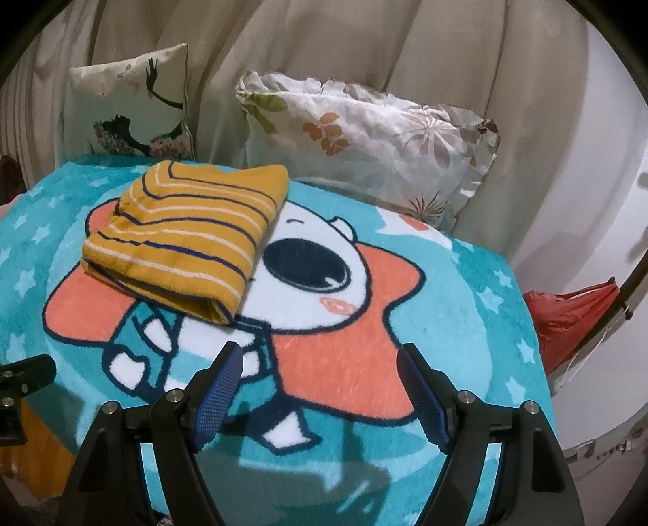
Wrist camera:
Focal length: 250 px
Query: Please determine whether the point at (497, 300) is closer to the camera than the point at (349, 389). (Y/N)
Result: N
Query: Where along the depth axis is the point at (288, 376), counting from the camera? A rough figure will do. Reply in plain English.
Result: It's about 204 mm away.
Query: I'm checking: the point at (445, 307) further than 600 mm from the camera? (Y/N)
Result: N
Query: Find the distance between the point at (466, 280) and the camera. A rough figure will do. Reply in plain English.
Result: Estimated at 367 mm.
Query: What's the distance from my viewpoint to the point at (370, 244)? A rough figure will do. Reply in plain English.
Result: About 367 mm.
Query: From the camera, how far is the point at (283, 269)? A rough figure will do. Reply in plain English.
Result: The point at (283, 269) sits about 289 mm away.
